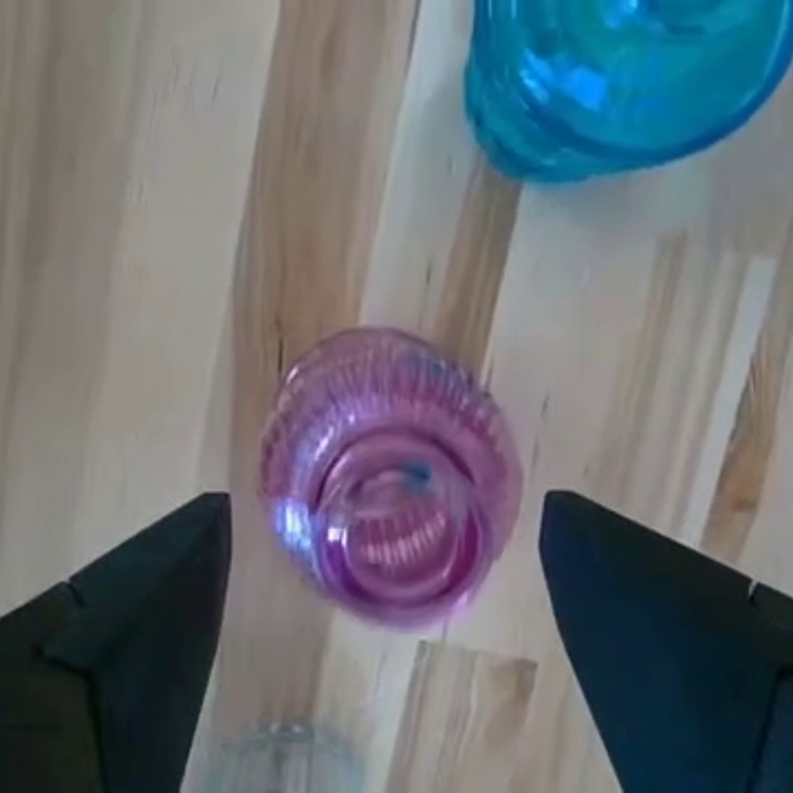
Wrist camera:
Left or right: which way must the jaws travel to line up with the blue vase seen at column 617, row 84? -> right
Robot self-check: advance 0.13 meters in gripper direction; still short of the blue vase seen at column 617, row 84? -> no
Tool frame: the blue vase seen at column 617, row 84's up/down offset from the tool axis? No need to be exact. -> 0.07 meters up
Moving forward 0.01 meters along where it's aimed, does the hand stay short of the pink ribbed vase seen at column 421, row 503? -> yes
